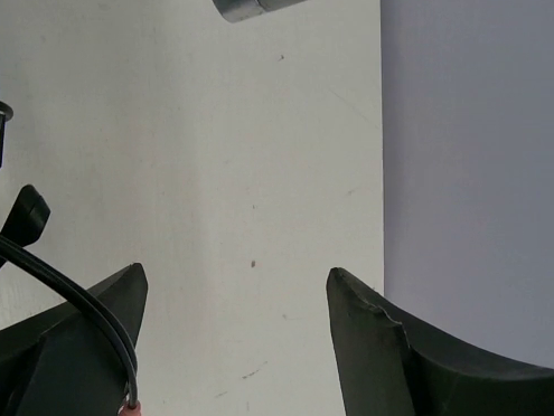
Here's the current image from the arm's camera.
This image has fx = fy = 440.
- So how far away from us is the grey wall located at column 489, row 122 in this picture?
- The camera sees the grey wall located at column 489, row 122 at a depth of 47.6 cm.
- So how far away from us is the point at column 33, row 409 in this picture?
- The camera sees the point at column 33, row 409 at a depth of 7.0 cm.
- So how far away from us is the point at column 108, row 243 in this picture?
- The camera sees the point at column 108, row 243 at a depth of 32.8 cm.
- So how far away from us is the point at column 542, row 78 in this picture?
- The camera sees the point at column 542, row 78 at a depth of 43.8 cm.
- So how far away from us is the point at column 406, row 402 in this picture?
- The camera sees the point at column 406, row 402 at a depth of 7.9 cm.
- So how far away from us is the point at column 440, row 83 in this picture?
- The camera sees the point at column 440, row 83 at a depth of 51.2 cm.
